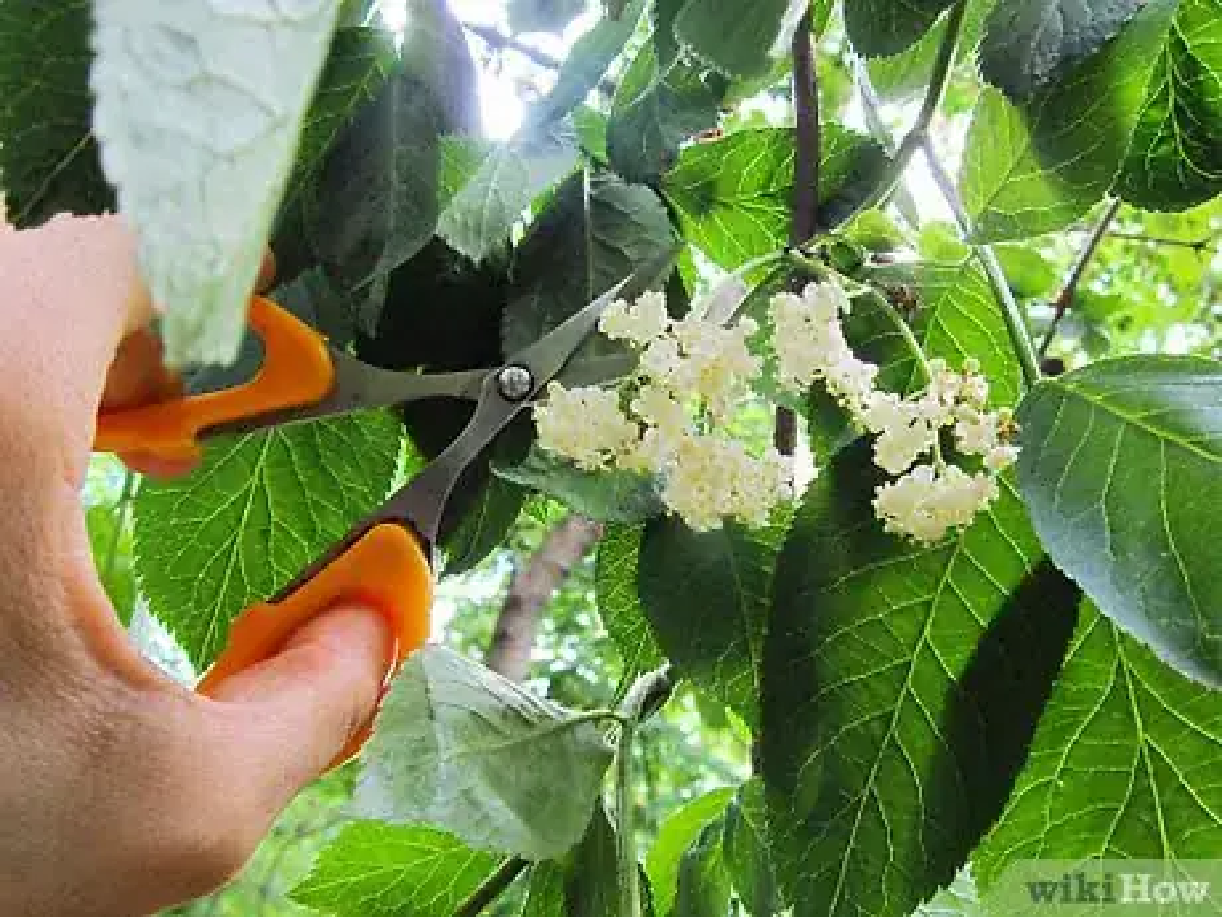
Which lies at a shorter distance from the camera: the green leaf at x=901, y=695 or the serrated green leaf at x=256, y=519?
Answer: the green leaf
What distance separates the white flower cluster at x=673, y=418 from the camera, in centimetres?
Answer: 56.8 centimetres
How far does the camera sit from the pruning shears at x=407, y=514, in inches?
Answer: 23.9 inches
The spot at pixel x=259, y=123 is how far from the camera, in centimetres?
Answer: 37.2 centimetres
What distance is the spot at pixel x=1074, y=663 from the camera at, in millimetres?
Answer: 584 millimetres
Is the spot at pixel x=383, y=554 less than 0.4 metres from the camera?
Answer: no
